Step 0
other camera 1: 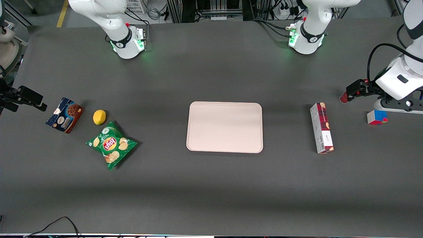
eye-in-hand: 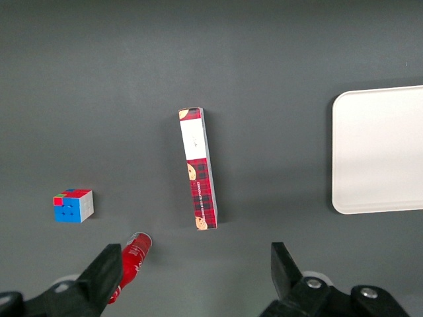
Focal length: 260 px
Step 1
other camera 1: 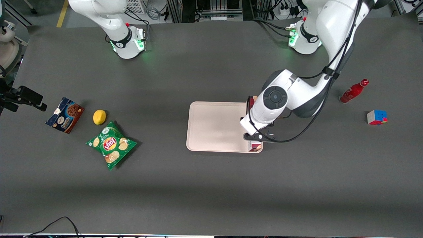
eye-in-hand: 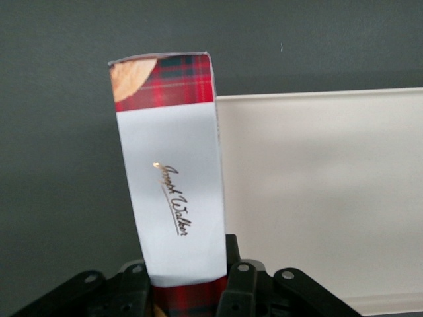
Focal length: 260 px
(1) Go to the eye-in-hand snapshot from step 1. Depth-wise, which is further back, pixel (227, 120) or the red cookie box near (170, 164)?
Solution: pixel (227, 120)
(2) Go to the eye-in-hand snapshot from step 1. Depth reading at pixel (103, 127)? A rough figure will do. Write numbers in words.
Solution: ten inches
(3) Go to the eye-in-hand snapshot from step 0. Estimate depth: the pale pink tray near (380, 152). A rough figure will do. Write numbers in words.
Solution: twenty-one inches
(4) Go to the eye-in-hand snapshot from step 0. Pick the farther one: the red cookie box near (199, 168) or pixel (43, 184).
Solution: pixel (43, 184)
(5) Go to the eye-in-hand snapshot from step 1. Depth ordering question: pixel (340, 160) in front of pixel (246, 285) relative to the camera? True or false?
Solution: false
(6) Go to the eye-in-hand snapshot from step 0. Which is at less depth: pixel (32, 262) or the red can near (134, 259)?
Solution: the red can near (134, 259)
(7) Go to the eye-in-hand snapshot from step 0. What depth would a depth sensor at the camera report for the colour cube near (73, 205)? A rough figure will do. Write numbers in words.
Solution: twenty inches
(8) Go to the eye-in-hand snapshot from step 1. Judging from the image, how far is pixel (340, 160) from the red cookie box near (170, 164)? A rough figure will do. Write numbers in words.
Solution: ten inches
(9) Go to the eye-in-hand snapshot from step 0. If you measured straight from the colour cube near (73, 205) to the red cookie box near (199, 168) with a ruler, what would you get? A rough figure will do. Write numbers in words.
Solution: eleven inches
